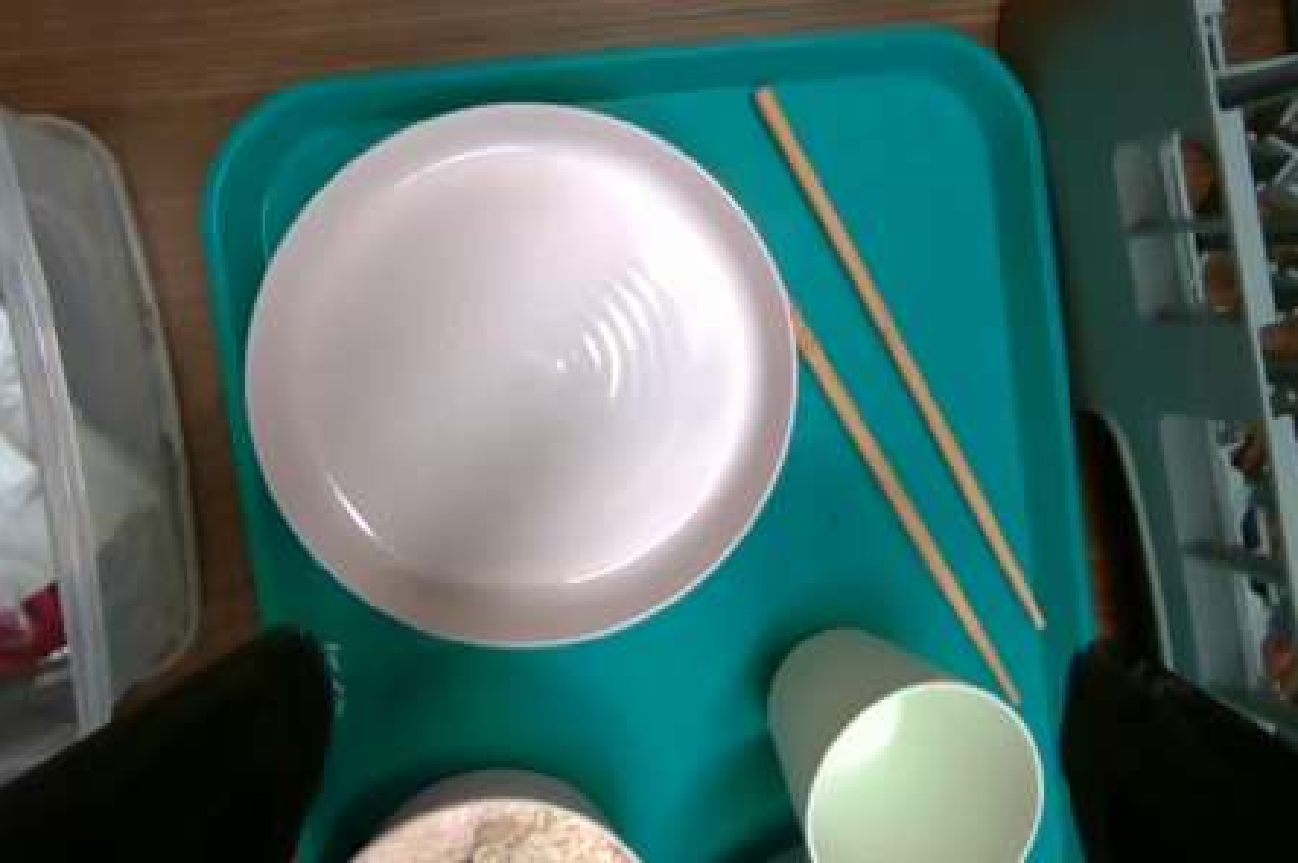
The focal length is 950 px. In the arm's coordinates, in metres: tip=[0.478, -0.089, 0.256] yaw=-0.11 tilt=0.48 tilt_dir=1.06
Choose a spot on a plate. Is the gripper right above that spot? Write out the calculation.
Plate: at (517, 365)
Spot straight below the gripper: (558, 424)
Offset right in the image ≈ -0.014 m
Offset up in the image ≈ 0.022 m
Image right, in the arm's axes = (cos(yaw), sin(yaw)) = (cos(-0.11), sin(-0.11)) = (0.994, -0.110)
Image up, in the arm's axes = (-sin(yaw), cos(yaw)) = (0.110, 0.994)
Move = offset right × image right + offset up × image up = -0.014 × (0.994, -0.110) + 0.022 × (0.110, 0.994) = (-0.011, 0.023) m
Target = tip + move = (0.478, -0.089) + (-0.011, 0.023) = (0.467, -0.066) m
Distance to move = √((-0.011)² + 0.023²) = 0.025 m
Lined up (within 0.02 m)? 0.025 ≥ 0.02, so no
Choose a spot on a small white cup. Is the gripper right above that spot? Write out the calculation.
Small white cup: at (908, 750)
Spot straight below the gripper: (558, 424)
Offset right in the image ≈ 0.109 m
Offset up in the image ≈ -0.101 m
Image right, in the arm's axes = (cos(yaw), sin(yaw)) = (cos(-0.11), sin(-0.11)) = (0.994, -0.110)
Image up, in the arm's axes = (-sin(yaw), cos(yaw)) = (0.110, 0.994)
Move = offset right × image right + offset up × image up = 0.109 × (0.994, -0.110) + (-0.101) × (0.110, 0.994) = (0.097, -0.112) m
Target = tip + move = (0.478, -0.089) + (0.097, -0.112) = (0.575, -0.201) m
Distance to move = √(0.097² + (-0.112)²) = 0.148 m
Lined up (within 0.02 m)? 0.148 ≥ 0.02, so no
